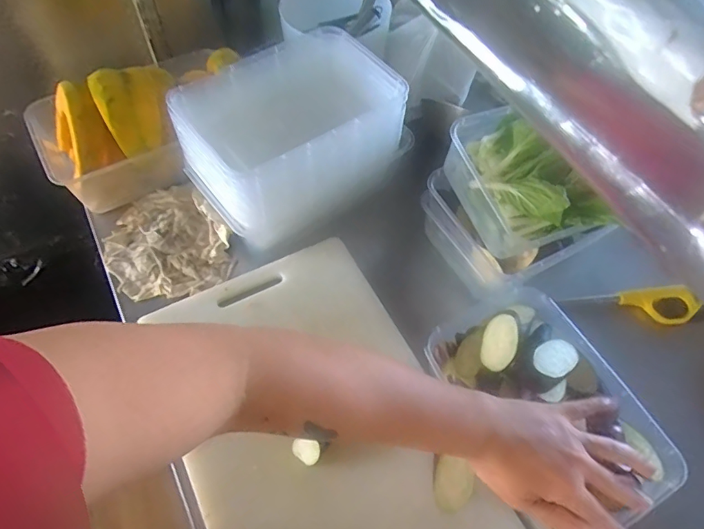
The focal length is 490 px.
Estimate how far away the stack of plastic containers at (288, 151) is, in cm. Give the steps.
Edges: (190, 180), (408, 86)
True span ≈ 27.1 cm
Apparent span = sqrt((408 - 190)^2 + (180 - 86)^2) = 237 px
Distance = focal length * true span / apparent span = 490 * 27.1 / 237 = 56.0 cm
